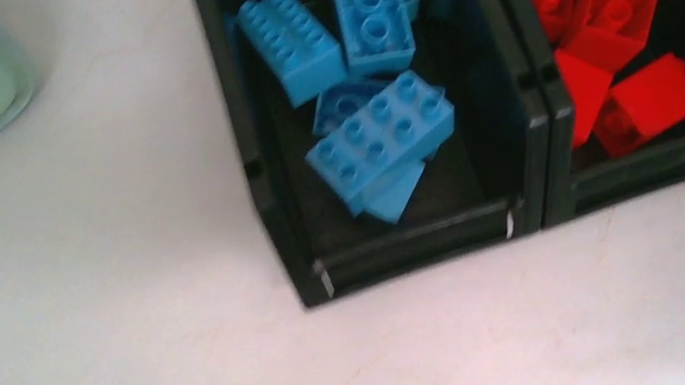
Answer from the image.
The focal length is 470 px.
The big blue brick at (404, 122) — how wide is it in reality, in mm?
33 mm

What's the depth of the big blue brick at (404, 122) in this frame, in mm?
210 mm

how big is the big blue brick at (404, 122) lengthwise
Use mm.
66 mm

